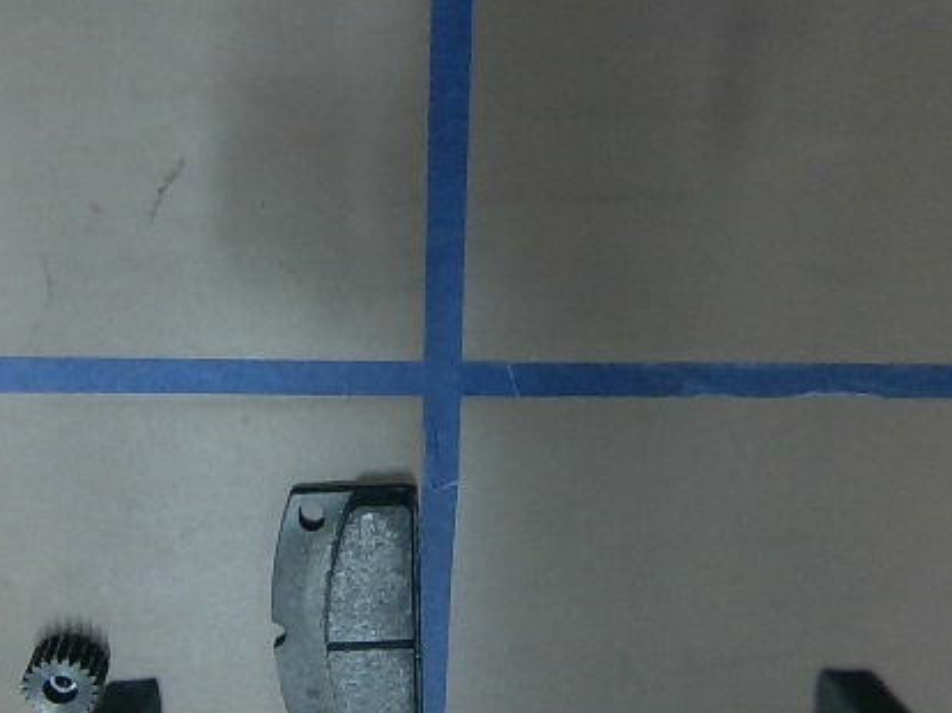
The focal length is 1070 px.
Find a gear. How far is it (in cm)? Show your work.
Position in the image: (63, 679)
Endpoints: (24, 676), (104, 676)
Apparent size = 104 - 24 = 80 px
Real size ≈ 2.2 cm
Depth = focal length * real size / apparent size = 1070 * 2.2 / 80 = 29.4 cm
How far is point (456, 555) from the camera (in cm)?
30.1
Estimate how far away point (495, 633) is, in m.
0.31
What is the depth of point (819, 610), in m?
0.31
